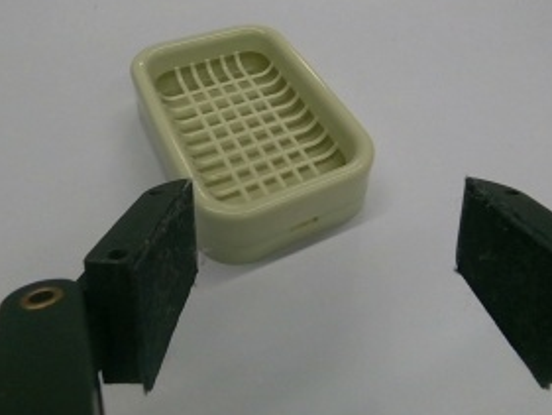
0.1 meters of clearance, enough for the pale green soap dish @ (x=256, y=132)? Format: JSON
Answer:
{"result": true}
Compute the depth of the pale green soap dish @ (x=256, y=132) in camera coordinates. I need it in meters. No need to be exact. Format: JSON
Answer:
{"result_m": 0.21}
